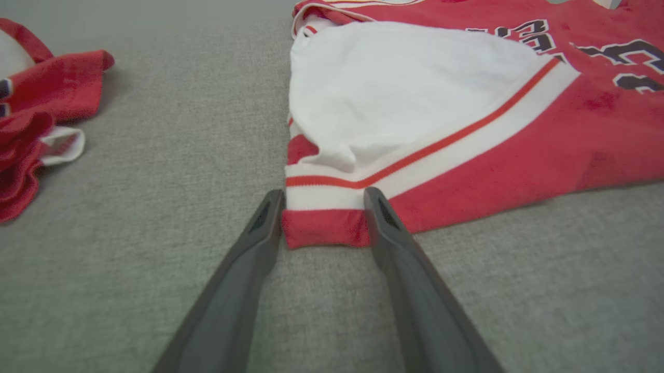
1. Work out which of the surface at (576, 268) and the surface at (276, 72) is closer to the camera.
The surface at (576, 268)
2. From the camera's point of view, which is nearer: the surface at (310, 342) or the surface at (565, 119)?
The surface at (310, 342)
3. Compute the depth of the surface at (448, 219) in camera coordinates.
~10.3cm
4. Is the surface at (382, 218) more remote from the camera than the surface at (526, 126)?
No
